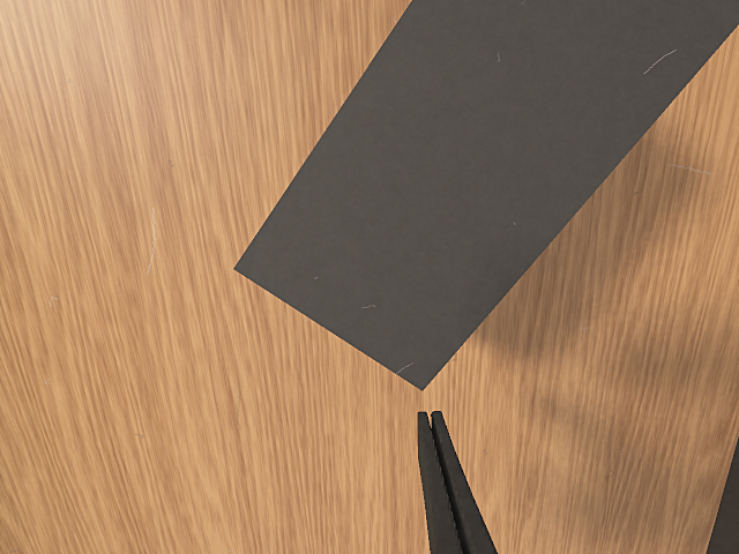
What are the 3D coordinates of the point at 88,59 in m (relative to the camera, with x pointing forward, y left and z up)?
(0.119, 0.093, 0.072)

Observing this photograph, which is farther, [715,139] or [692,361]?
[692,361]

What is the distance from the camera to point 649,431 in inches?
6.71

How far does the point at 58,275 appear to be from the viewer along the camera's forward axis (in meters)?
0.137

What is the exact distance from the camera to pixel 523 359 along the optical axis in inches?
6.17

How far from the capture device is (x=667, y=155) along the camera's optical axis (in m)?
0.136

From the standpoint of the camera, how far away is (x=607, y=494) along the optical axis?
0.590 ft

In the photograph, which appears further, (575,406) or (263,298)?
(575,406)

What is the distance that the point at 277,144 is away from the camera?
0.422 feet

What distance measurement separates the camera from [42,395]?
15.0 centimetres

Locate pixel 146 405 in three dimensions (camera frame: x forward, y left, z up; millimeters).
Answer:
(154, 96, -55)

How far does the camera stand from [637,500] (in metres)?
0.182

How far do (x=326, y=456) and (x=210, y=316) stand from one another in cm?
8.2

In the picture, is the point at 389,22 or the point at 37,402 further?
the point at 37,402

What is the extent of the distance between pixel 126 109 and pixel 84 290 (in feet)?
0.230

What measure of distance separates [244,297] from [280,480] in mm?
91

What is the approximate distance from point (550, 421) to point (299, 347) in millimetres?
120
